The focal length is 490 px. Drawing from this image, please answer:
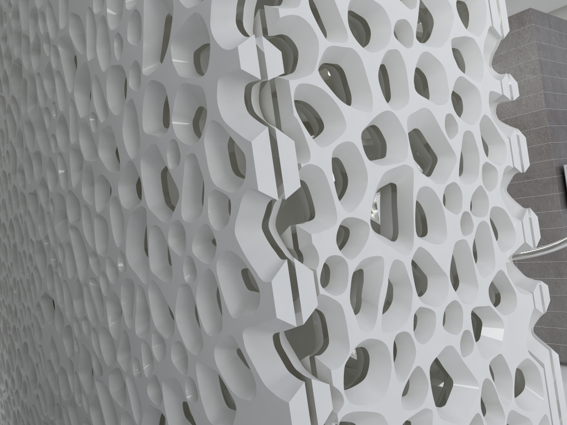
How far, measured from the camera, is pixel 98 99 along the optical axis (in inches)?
69.3

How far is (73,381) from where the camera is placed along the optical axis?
2437mm

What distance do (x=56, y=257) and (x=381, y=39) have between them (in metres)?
1.83

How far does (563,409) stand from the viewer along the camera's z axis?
70.9 inches

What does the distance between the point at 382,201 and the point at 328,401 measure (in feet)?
1.99

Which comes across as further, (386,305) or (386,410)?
(386,305)

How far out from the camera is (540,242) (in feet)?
13.0

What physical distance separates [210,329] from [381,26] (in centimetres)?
97

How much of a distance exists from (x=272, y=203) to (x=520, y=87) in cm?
350

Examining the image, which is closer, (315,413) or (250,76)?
(250,76)

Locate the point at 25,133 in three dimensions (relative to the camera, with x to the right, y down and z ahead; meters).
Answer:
(-1.37, -0.42, 2.61)

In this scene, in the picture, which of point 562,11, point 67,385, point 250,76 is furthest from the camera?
point 562,11

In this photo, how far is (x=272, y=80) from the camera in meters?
1.19

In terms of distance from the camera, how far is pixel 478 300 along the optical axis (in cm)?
152

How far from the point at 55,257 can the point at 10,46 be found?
1.19m

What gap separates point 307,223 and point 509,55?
3.58 m

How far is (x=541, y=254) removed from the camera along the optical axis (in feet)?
10.3

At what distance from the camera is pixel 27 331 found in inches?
123

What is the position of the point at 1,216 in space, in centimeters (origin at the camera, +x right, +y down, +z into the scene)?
(-193, 2, 337)

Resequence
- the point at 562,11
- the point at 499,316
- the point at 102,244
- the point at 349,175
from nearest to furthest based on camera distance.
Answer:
the point at 349,175 < the point at 499,316 < the point at 102,244 < the point at 562,11

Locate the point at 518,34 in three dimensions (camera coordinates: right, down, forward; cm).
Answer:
(187, -142, 392)

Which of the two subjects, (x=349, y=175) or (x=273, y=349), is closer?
(x=273, y=349)

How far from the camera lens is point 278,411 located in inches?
42.0
